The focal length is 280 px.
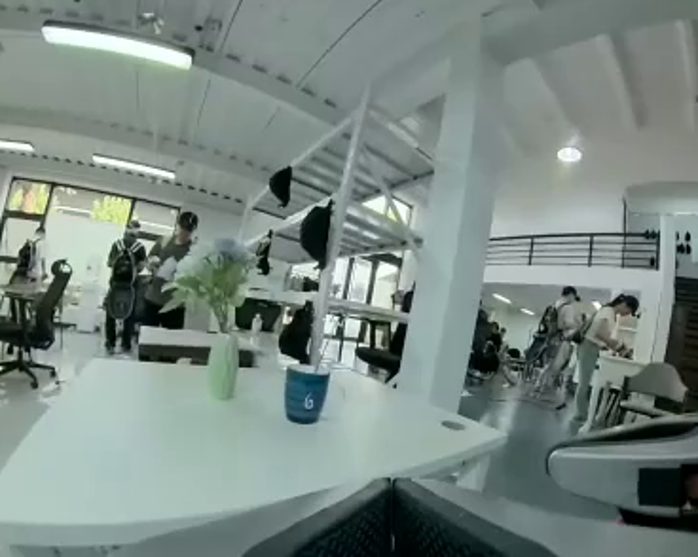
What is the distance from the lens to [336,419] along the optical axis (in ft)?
1.699

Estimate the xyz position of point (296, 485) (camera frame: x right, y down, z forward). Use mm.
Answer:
(-67, 233, 275)

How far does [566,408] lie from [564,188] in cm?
541.7

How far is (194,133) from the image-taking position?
376.3 centimetres

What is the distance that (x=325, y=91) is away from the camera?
106.89 inches

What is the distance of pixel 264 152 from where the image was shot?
416.3 cm

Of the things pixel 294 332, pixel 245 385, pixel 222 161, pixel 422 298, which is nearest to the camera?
pixel 245 385

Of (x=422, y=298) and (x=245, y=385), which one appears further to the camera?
(x=422, y=298)

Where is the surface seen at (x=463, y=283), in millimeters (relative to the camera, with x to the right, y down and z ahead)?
(527, 10, 1269)

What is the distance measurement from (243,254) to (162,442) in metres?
0.361

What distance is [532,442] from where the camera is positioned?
1.752 m

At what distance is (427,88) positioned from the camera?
2.067m

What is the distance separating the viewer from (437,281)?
1284mm

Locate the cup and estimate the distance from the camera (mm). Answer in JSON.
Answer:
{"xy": [308, 396], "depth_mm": 461}

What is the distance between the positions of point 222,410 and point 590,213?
7824mm

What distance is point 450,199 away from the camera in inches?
52.92

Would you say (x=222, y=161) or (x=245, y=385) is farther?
(x=222, y=161)

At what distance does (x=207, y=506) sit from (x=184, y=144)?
5013mm
